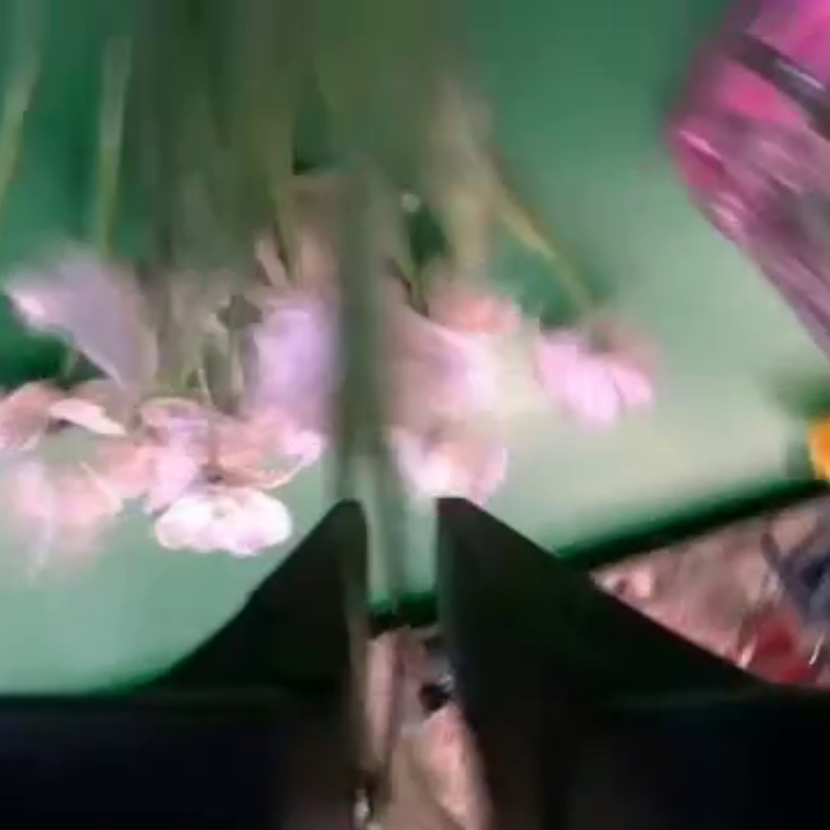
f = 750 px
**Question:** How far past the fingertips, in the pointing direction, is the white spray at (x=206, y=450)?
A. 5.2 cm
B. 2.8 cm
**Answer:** A.

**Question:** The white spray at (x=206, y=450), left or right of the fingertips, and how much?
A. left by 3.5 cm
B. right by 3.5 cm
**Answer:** A.

